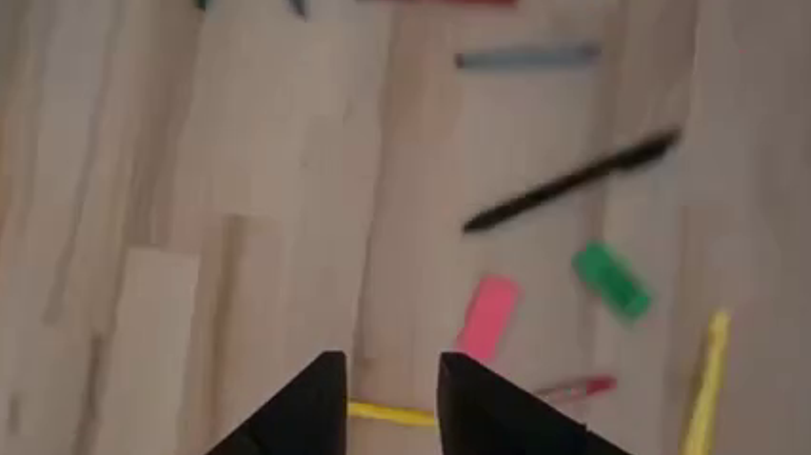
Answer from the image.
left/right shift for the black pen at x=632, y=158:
right by 161 millimeters
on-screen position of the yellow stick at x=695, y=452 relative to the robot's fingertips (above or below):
below
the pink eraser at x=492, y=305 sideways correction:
right by 73 millimeters
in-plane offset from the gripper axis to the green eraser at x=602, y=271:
right by 139 millimeters / down by 63 millimeters
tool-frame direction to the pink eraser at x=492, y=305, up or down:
down
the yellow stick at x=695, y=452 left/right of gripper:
right
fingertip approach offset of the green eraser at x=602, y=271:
244 millimeters
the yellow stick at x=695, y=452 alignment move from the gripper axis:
right by 191 millimeters / down by 159 millimeters
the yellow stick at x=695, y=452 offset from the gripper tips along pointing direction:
203 millimeters
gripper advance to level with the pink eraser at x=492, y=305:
232 millimeters
